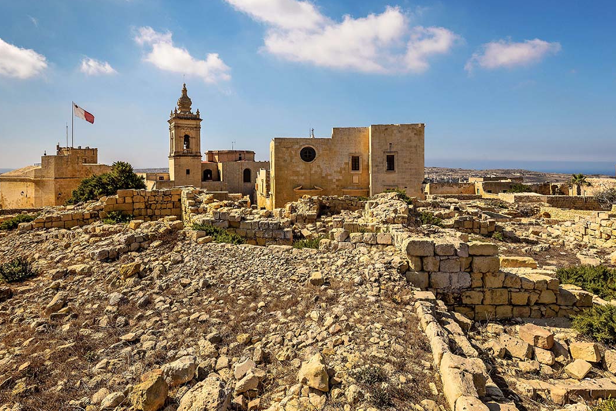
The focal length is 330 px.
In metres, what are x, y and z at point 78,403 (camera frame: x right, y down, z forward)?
(-2.23, 1.92, 3.28)

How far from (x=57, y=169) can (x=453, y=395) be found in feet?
90.2

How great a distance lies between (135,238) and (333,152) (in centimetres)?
1689

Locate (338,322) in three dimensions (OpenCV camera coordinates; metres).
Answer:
(0.40, 1.51, 4.42)

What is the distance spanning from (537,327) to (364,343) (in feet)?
11.3

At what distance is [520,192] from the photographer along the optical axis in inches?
1037

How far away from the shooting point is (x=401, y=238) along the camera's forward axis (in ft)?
22.6

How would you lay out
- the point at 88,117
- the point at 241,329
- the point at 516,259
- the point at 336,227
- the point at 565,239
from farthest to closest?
1. the point at 88,117
2. the point at 565,239
3. the point at 336,227
4. the point at 516,259
5. the point at 241,329

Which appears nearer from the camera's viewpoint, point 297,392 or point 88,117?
point 297,392

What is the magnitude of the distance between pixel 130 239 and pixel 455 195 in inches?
941

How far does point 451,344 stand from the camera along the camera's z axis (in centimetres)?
419

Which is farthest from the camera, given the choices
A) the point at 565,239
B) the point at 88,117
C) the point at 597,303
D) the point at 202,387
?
the point at 88,117

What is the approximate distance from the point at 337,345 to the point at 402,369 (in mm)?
762

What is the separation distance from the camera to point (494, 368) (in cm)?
466

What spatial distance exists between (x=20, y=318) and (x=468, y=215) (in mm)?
13360

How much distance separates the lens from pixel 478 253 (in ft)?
20.4

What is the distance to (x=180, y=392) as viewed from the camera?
132 inches

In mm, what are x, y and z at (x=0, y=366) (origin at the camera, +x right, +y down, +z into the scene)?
(-3520, 1835, 3824)

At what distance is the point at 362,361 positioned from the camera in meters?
3.67

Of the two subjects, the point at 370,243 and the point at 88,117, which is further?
the point at 88,117

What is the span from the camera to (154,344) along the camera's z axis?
165 inches

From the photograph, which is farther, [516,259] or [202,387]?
[516,259]

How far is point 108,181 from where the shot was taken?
1742cm
